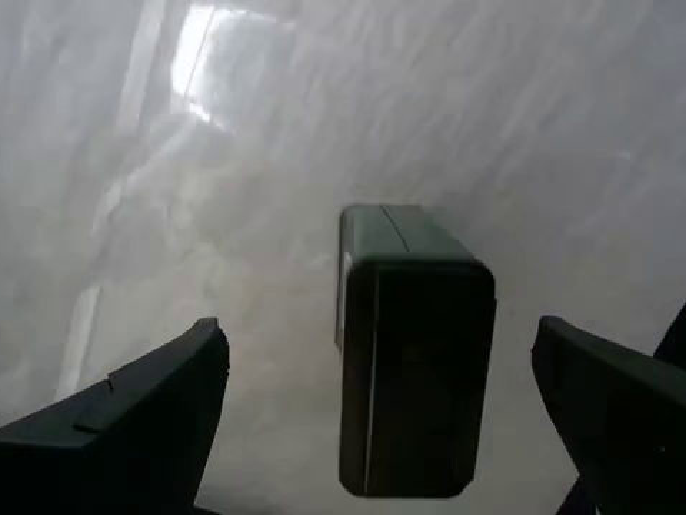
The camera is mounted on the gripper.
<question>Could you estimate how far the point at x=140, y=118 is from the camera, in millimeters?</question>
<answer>164 millimeters</answer>
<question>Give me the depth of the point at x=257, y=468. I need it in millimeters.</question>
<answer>206 millimeters</answer>
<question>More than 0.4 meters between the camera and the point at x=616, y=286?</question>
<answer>nope</answer>
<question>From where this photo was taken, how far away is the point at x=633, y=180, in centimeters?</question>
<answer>17.6 centimeters</answer>
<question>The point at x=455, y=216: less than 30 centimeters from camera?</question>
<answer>yep</answer>
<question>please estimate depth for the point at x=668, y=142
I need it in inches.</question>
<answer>6.8 inches</answer>
